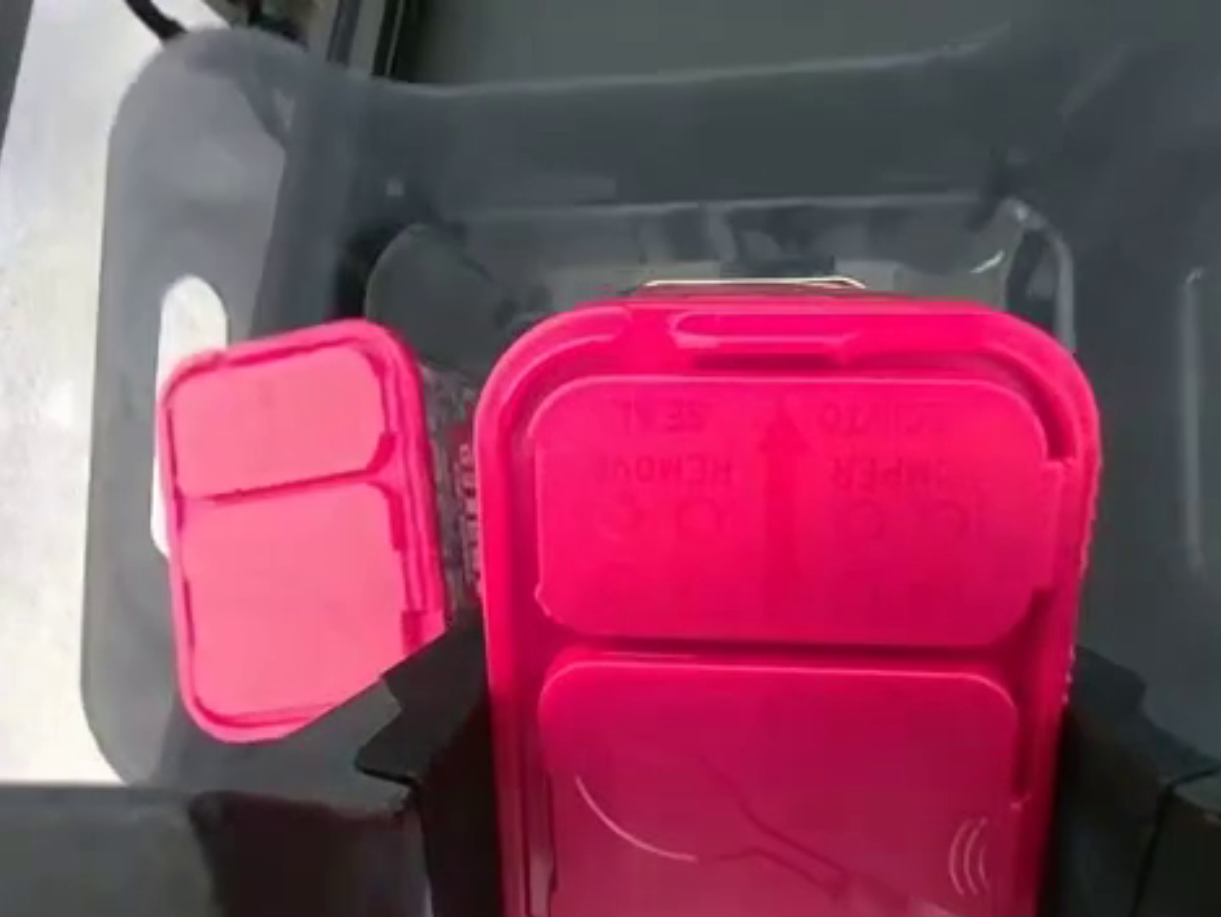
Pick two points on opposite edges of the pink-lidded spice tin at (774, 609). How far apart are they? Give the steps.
True size ≈ 4.8 cm
Edge pixels: (487, 609), (1076, 609)
Size in pixels = 1076 - 487 = 589 px
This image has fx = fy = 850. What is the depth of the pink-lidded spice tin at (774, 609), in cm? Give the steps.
Depth = focal length · true size / size in pixels = 850 · 4.8 / 589 = 6.9 cm
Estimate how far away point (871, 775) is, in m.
0.069
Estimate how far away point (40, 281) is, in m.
1.215
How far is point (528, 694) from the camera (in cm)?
7.2
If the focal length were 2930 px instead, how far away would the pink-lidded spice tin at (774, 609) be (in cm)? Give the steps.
Depth = focal length · true size / size in pixels = 2930 · 4.8 / 589 = 23.9 cm
